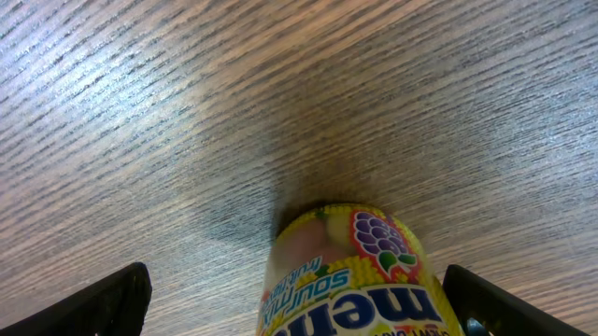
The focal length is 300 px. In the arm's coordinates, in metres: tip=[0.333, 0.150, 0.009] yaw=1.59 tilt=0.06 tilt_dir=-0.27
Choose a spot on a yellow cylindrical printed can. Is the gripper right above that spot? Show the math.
Yellow cylindrical printed can: at (351, 285)
Where the gripper would land: (297, 231)
Error right in the picture ≈ 0.014 m
Error up in the picture ≈ 0.015 m, after correcting for the viewing angle (in raw pixels, the point is below the landing spot)
Picture right, in the arm's axes = (cos(yaw), sin(yaw)) = (cos(1.59), sin(1.59)) = (-0.019, 1.000)
Picture up, in the arm's axes = (-sin(yaw), cos(yaw)) = (-1.000, -0.019)
Move = error right × picture right + error up × picture up = 0.014 × (-0.019, 1.000) + 0.015 × (-1.000, -0.019) = (-0.015, 0.014) m
New position = tip + move = (0.333, 0.150) + (-0.015, 0.014) = (0.318, 0.164) m
Distance to move = √((-0.015)² + 0.014²) = 0.021 m
Lined up (within 0.02 m)? 0.021 ≥ 0.02, so no
